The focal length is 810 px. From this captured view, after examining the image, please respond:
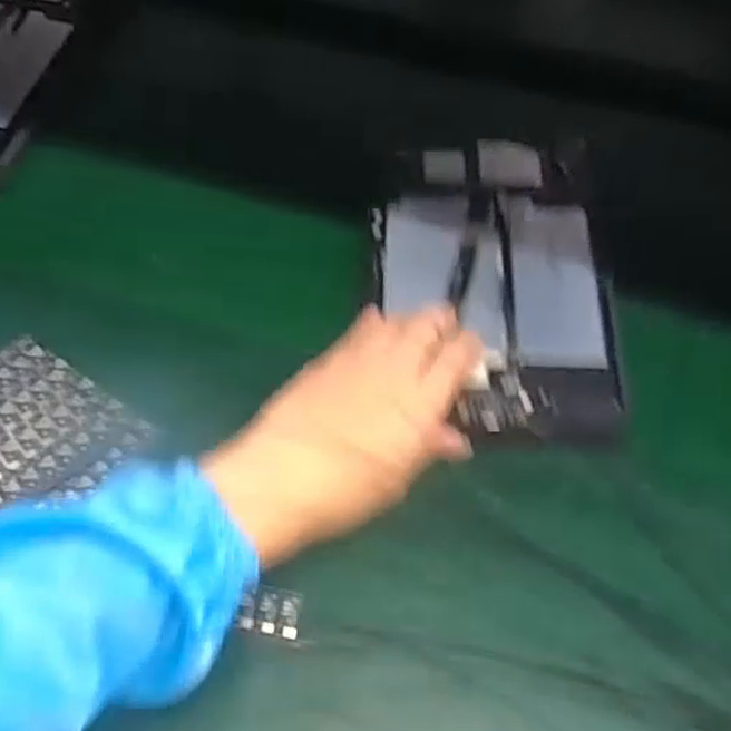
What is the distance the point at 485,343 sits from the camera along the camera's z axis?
496 mm

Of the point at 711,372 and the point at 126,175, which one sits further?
the point at 126,175

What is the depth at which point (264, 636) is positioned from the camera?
0.419 m

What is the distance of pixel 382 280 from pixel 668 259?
187 millimetres

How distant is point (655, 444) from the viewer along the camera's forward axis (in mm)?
491

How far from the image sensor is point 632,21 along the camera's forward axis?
1.224m

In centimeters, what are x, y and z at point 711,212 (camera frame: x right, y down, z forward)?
(22.1, -9.5, 55.8)

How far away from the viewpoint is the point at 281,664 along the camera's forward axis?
0.414 metres

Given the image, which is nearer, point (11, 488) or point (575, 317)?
point (11, 488)

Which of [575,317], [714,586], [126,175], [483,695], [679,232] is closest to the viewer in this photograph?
[483,695]

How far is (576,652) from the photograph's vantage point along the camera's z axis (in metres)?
0.414

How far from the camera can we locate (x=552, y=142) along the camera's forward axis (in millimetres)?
609

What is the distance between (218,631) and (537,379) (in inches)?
9.33

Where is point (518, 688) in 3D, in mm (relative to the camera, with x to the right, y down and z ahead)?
(78, 167, 406)

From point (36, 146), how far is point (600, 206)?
0.415m

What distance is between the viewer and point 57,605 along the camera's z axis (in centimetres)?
31.5

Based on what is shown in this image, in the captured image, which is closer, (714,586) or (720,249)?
(714,586)

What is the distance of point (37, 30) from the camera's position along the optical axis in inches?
26.77

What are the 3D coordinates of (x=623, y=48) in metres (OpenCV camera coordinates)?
(0.359, -0.439, 1.243)

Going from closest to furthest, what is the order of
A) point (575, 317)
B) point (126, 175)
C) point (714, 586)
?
point (714, 586)
point (575, 317)
point (126, 175)

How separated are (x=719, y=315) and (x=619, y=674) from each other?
242 mm

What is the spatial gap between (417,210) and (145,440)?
0.781ft

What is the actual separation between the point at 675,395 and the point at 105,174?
0.439m
